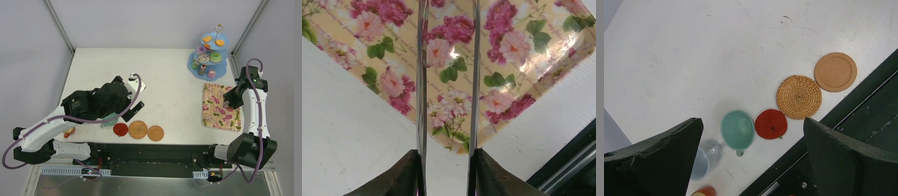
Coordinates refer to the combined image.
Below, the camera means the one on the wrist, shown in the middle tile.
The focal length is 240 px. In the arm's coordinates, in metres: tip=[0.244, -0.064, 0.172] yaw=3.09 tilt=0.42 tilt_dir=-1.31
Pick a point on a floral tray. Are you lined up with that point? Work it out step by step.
Floral tray: at (378, 49)
Where the gripper would land: (465, 80)
Offset right in the image ≈ -0.100 m
Offset up in the image ≈ 0.032 m
Image right, in the arm's axes = (cos(yaw), sin(yaw)) = (cos(3.09), sin(3.09)) = (-0.999, 0.052)
Image up, in the arm's axes = (-sin(yaw), cos(yaw)) = (-0.052, -0.999)
Move = offset right × image right + offset up × image up = -0.100 × (-0.999, 0.052) + 0.032 × (-0.052, -0.999) = (0.098, -0.037) m
New position = tip + move = (0.244, -0.064) + (0.098, -0.037) = (0.342, -0.101) m
Distance to move = √(0.098² + (-0.037)²) = 0.105 m
Lined up (within 0.02 m)? 0.105 ≥ 0.02, so no
